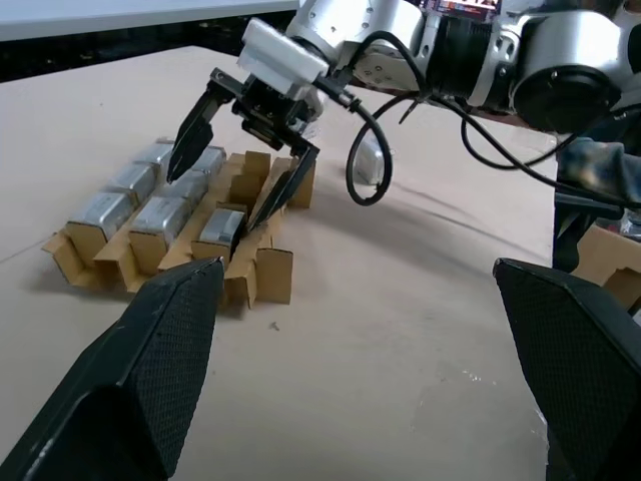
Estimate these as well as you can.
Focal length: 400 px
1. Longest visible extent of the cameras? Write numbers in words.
Five centimetres.
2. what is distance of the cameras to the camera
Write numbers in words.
Twenty-eight centimetres.
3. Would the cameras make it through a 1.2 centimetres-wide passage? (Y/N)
N.
